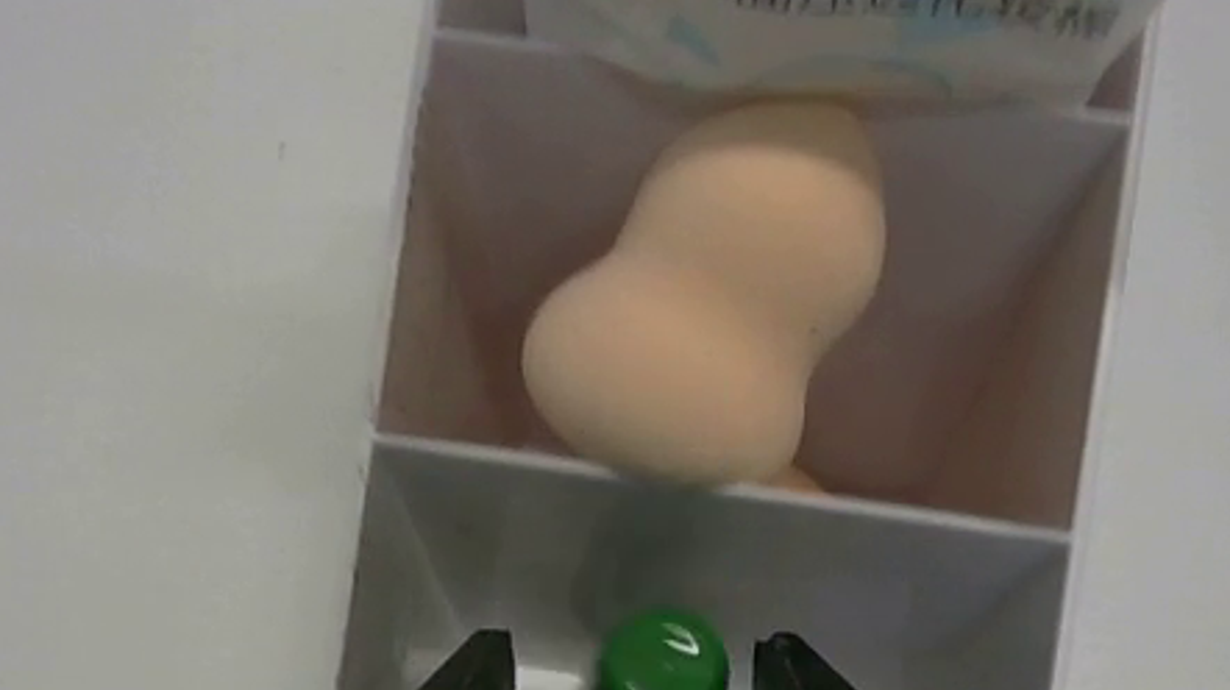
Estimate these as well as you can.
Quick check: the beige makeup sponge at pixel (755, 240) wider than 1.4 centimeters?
yes
